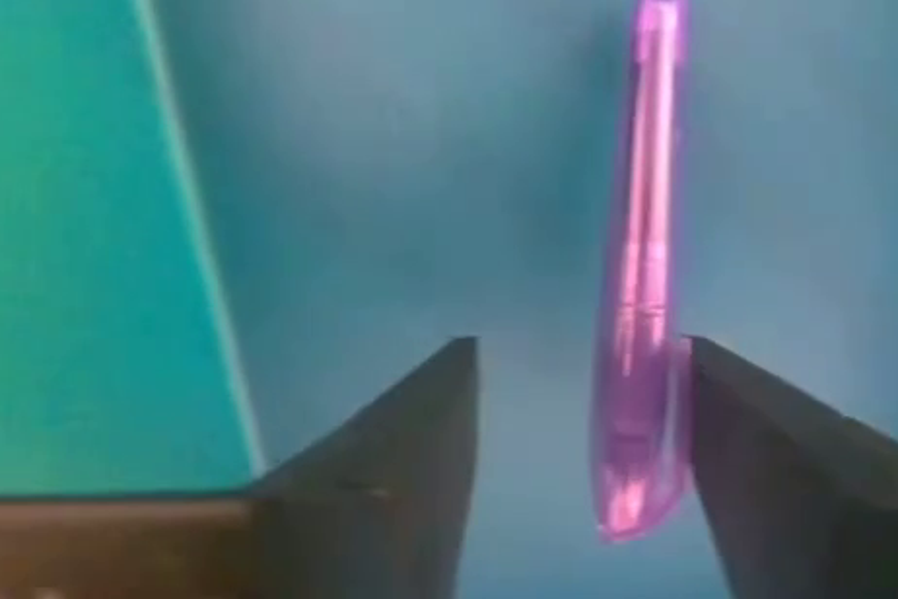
| jaw alignment to the purple marker at pixel (x=638, y=446) (meters; count left and up as positive) | -0.008, -0.009 |
| the purple marker at pixel (x=638, y=446) z-depth (meters) | 0.102 |
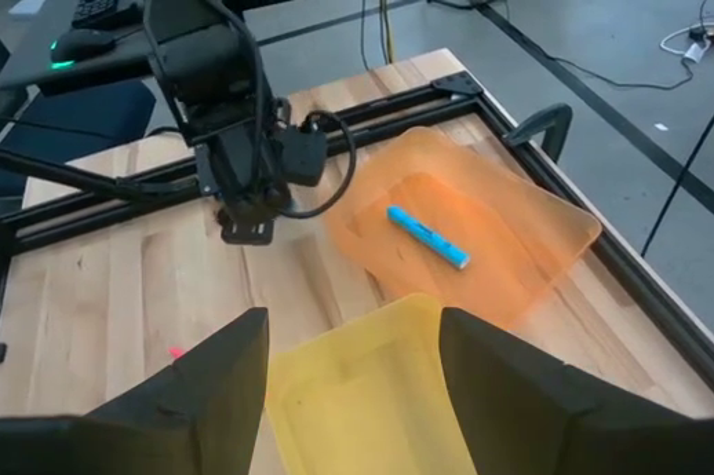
| the blue marker at pixel (x=422, y=233) z-depth (meters) | 0.535 |
